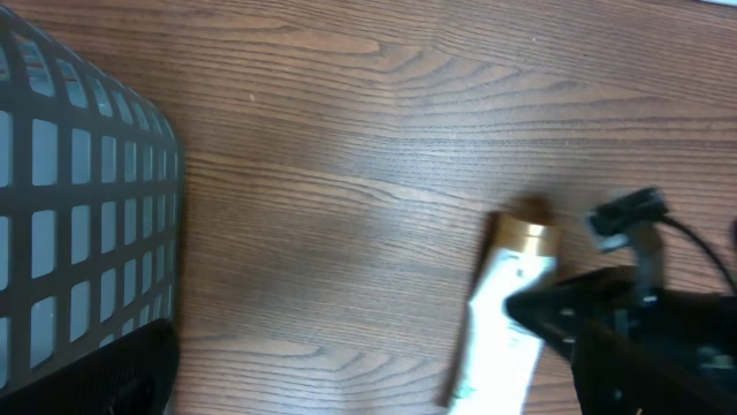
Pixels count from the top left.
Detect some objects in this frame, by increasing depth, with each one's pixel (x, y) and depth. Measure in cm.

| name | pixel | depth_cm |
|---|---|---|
| gray plastic basket | [91, 172] | 17.8 |
| white bottle | [500, 356] | 32.4 |

